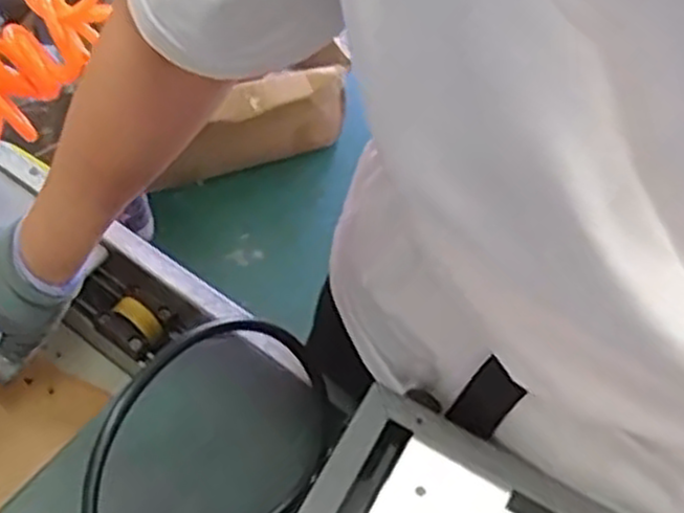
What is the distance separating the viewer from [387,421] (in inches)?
16.50

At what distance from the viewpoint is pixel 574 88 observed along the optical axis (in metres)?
0.23

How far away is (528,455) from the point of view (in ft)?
1.41

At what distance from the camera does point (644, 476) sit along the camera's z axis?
1.306 feet

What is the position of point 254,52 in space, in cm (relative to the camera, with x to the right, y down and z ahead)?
(-3.8, -8.6, 33.8)

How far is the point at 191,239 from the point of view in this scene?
1.57m

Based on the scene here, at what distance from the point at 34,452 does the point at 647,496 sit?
45.3 cm

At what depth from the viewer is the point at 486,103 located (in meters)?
0.25

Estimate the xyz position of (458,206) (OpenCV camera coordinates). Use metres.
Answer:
(0.037, -0.017, 0.284)

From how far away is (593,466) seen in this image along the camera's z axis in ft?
1.36

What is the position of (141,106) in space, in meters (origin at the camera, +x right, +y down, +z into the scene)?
(-0.114, -0.085, 0.444)

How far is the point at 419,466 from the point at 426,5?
0.832 feet

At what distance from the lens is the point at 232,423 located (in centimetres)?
58.9

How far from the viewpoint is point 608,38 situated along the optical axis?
0.733ft

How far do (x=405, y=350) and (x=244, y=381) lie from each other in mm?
198
